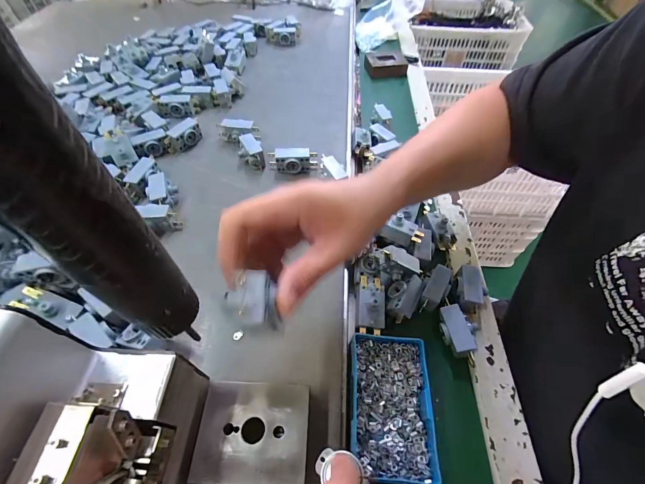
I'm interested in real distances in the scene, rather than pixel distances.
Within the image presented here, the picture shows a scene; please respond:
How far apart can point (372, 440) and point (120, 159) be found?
1.448 feet

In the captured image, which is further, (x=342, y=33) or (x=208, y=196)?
(x=342, y=33)

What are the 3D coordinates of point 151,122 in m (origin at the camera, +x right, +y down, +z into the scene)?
(-0.256, -0.178, 0.462)

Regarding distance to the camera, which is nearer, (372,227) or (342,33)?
(372,227)

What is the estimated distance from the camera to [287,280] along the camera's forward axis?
0.595 feet

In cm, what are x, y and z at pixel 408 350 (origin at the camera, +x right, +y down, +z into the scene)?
(8.5, 10.7, 30.5)

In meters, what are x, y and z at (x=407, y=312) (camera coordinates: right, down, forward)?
(0.087, 0.072, 0.318)

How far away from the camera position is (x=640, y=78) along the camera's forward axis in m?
0.20

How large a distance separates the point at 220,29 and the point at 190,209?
470 mm

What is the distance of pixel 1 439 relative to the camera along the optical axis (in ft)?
0.52

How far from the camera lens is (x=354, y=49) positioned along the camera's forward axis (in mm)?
733

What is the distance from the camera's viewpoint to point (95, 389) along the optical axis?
194 millimetres

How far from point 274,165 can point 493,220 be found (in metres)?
0.84

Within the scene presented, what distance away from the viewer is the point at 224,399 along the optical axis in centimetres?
24.3

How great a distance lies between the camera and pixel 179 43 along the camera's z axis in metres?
0.61

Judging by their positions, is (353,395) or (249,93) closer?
(353,395)

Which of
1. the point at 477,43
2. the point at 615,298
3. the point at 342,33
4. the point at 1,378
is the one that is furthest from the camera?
the point at 477,43

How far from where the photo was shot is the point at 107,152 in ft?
1.35

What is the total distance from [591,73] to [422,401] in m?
0.29

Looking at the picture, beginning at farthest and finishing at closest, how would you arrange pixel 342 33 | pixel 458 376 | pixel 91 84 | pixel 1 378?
pixel 342 33 > pixel 91 84 > pixel 458 376 > pixel 1 378

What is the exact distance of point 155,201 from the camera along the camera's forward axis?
37.1 cm

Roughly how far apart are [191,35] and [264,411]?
0.71m

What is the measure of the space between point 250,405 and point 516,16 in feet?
5.50
